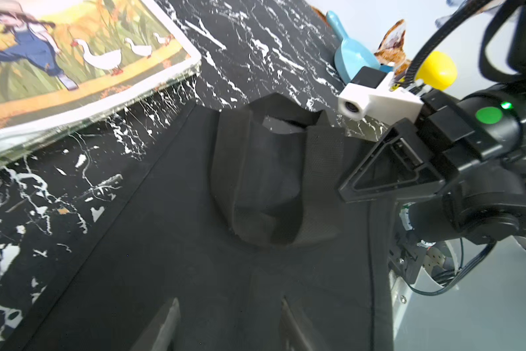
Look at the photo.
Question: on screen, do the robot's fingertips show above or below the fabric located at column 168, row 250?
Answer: below

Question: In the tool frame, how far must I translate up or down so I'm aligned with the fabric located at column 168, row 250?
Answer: 7.7cm down

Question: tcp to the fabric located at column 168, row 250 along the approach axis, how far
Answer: 11.6cm

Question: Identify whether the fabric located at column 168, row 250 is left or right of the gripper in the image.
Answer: left

